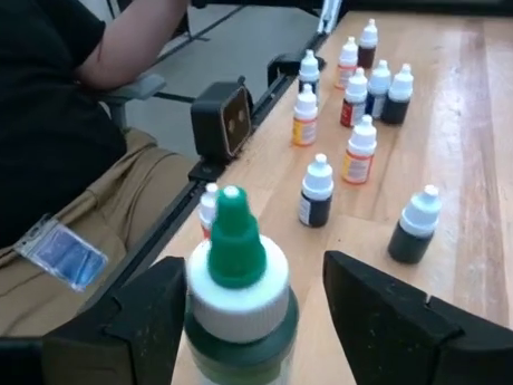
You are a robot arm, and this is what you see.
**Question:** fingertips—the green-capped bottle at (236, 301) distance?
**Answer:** Around 23 mm.

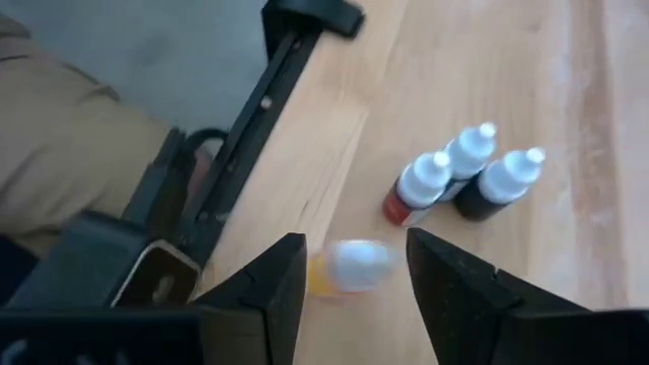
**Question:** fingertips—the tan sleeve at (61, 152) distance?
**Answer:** Around 411 mm.

